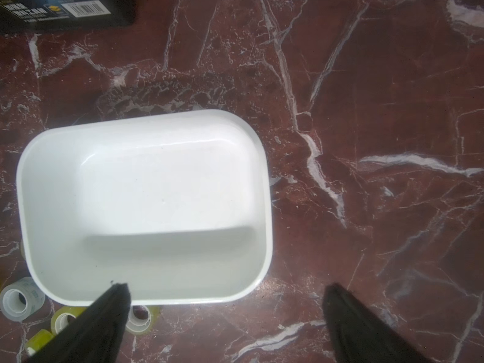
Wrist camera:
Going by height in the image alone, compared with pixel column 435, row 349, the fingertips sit higher.
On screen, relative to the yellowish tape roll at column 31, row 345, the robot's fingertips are higher.
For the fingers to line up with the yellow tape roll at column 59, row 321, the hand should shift 215 millimetres to the left.
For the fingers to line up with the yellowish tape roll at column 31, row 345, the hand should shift 244 millimetres to the left.
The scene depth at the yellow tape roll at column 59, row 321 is 266 millimetres.
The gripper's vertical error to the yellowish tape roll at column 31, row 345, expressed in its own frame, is 205 millimetres down.
